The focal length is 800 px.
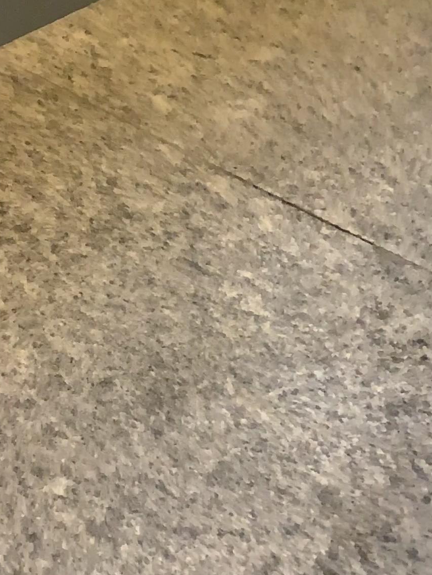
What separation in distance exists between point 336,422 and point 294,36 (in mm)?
2000

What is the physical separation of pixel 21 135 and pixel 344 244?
1.23m

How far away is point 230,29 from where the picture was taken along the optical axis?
3466 millimetres

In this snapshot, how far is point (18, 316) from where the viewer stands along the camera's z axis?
7.26 feet

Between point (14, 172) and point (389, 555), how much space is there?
1.72 m

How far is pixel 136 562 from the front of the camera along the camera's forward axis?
5.54 ft

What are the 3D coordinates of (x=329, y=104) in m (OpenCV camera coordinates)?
(0.42, -0.68, 3.02)

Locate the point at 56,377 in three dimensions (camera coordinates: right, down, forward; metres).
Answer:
(-0.41, 0.23, 2.06)

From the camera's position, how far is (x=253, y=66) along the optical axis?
3.23m

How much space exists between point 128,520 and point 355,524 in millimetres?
496

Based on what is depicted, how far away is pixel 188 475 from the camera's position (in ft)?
6.05

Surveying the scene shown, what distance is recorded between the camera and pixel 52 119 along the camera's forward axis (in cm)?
294

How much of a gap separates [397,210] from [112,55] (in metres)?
1.41

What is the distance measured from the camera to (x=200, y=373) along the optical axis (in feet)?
6.79

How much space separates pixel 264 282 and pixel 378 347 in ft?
1.24

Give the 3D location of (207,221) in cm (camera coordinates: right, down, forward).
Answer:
(-3, -20, 252)

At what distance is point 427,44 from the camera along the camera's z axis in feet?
11.0

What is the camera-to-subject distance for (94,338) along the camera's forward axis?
215cm
